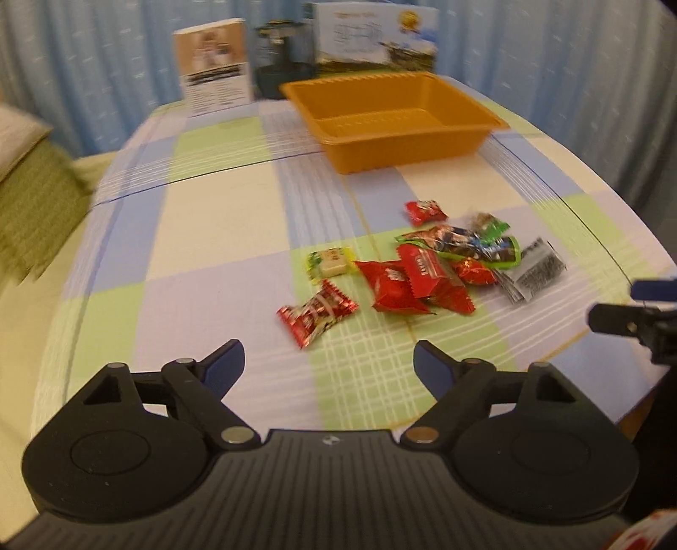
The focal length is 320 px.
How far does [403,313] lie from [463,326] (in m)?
0.055

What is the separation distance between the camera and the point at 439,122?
471 mm

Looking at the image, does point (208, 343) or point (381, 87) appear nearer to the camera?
point (208, 343)

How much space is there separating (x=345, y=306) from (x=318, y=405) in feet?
0.255

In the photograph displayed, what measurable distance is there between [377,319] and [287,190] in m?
0.194

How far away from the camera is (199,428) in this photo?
0.210ft

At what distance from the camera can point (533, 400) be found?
64mm

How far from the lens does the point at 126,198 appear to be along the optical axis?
0.365m

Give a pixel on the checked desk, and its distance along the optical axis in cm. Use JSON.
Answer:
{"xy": [211, 220], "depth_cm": 32.5}

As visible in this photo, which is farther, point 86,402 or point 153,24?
point 153,24

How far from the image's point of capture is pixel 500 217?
31.9 cm

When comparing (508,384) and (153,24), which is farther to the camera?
(153,24)

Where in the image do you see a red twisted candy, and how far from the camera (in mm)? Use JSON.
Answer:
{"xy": [316, 314], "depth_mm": 228}

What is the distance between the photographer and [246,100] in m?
0.563

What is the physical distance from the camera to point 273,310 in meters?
0.247

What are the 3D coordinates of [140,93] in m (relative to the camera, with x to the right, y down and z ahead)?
(-0.649, -0.597, 0.812)

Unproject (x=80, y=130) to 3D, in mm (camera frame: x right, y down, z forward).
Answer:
(-1033, -570, 901)

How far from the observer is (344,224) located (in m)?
0.314

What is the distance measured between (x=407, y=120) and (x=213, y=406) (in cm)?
51.3
